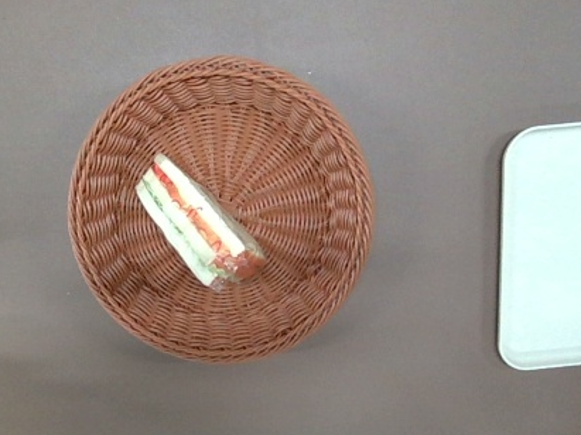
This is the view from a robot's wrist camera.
* **the woven basket width:** 28.9 centimetres
* **depth reading for the woven basket:** 54.4 centimetres
